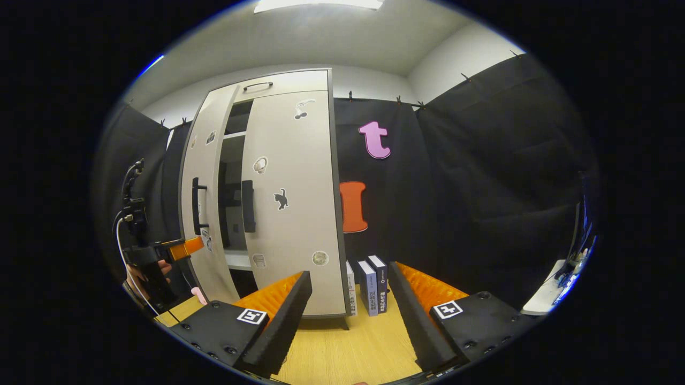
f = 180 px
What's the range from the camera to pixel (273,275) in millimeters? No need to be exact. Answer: 395
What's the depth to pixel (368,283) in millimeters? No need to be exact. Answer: 578
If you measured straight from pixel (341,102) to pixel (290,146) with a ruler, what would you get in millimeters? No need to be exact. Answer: 877
